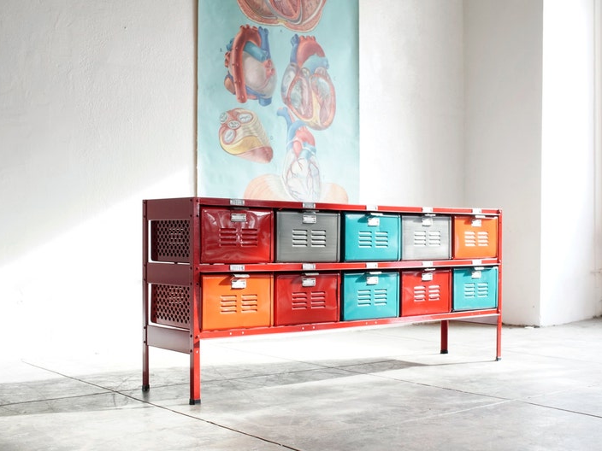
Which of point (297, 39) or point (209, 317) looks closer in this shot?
point (209, 317)

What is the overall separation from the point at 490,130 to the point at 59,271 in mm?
5447

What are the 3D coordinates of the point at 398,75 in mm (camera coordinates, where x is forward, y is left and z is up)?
(8755, -1131, 1734)

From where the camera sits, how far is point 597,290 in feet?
31.5

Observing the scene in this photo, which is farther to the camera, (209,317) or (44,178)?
(44,178)

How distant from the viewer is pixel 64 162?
20.5ft

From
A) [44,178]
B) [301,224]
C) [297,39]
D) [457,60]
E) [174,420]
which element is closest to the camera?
[174,420]

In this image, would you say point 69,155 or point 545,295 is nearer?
point 69,155

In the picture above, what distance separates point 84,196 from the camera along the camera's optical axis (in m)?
6.37

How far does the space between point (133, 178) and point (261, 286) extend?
7.60ft

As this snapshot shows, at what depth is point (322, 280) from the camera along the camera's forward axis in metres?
5.21

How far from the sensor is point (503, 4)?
9026 mm

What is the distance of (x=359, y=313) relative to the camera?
541 cm

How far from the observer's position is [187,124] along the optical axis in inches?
275

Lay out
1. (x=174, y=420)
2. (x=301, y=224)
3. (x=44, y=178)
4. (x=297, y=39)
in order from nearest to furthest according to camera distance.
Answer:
(x=174, y=420) < (x=301, y=224) < (x=44, y=178) < (x=297, y=39)

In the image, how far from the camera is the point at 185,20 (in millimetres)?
6952

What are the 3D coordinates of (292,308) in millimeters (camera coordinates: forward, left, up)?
(5031, 54, -553)

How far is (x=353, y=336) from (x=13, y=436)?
456 cm

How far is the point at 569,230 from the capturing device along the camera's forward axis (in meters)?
9.12

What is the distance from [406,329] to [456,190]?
1994mm

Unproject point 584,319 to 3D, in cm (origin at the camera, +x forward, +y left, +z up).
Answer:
(931, -349, -116)

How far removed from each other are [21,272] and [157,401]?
2.13 m

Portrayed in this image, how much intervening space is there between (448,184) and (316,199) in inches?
86.0
